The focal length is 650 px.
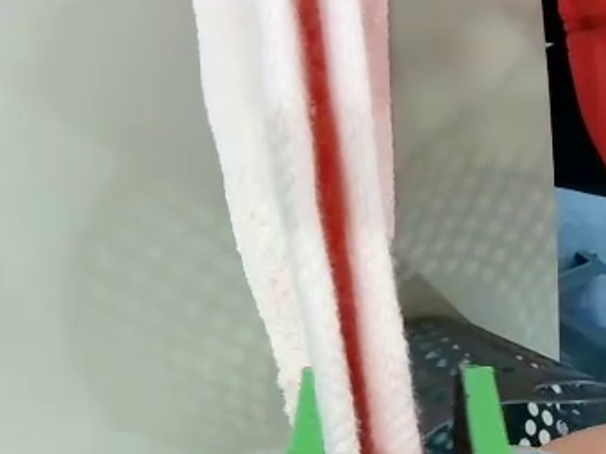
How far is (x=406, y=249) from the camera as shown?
54.1 cm

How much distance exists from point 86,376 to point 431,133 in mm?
350

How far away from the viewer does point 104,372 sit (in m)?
0.51

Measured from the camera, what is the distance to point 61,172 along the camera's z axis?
18.54 inches

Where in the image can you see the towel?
[310, 72]

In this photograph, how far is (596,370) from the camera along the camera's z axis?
4.056 ft

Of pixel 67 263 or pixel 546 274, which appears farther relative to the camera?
pixel 546 274

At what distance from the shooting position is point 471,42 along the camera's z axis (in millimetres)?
515

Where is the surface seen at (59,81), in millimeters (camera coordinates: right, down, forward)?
(-184, -109, 457)

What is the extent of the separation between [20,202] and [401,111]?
1.019 ft

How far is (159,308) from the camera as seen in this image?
0.51 meters

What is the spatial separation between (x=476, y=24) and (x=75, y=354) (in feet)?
1.41

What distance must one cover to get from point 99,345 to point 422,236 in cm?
28.4

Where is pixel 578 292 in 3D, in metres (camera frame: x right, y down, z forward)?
(0.710, 0.168, 1.562)

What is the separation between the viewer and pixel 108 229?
0.49 m

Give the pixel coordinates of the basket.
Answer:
[505, 374]

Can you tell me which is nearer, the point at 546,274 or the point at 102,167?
the point at 102,167

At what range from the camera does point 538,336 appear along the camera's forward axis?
23.19 inches
